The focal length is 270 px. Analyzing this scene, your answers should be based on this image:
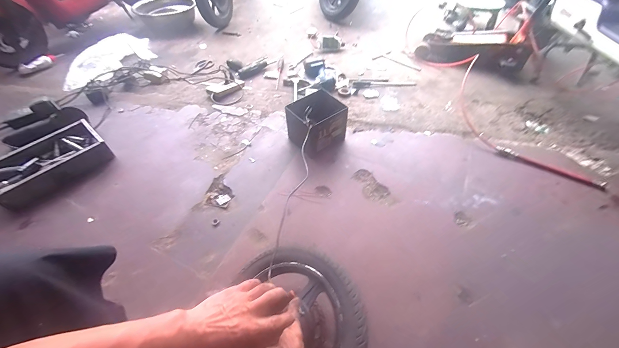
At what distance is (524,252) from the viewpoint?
0.729 meters

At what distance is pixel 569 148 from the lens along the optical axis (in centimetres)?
104.9

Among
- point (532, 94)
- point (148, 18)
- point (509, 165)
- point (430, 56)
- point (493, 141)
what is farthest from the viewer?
point (148, 18)

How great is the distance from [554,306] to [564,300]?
37 millimetres

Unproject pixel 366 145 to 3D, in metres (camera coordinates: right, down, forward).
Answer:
(0.222, -0.110, 1.041)

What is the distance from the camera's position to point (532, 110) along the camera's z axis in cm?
126.4

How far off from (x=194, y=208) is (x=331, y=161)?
1.628ft

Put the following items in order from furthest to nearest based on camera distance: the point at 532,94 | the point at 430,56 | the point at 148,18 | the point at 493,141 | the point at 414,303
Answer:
the point at 148,18, the point at 430,56, the point at 532,94, the point at 493,141, the point at 414,303

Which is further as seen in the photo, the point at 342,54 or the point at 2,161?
the point at 342,54

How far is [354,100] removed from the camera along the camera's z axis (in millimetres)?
1306

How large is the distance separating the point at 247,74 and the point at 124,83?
2.053 feet

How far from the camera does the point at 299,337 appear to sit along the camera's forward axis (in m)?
0.444

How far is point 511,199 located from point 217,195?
975 mm

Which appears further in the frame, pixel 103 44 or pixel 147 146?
pixel 103 44

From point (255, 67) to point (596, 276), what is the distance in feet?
5.314

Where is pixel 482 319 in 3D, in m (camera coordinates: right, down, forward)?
(0.418, 0.351, 0.643)

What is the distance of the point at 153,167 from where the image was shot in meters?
1.002

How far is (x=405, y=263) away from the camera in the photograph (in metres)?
0.764

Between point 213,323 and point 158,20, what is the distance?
90.22 inches

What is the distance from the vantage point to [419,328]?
2.175 ft

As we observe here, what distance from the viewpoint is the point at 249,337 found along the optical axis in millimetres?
362

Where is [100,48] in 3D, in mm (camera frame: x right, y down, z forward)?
(-1253, -753, 1602)

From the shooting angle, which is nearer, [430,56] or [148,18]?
[430,56]
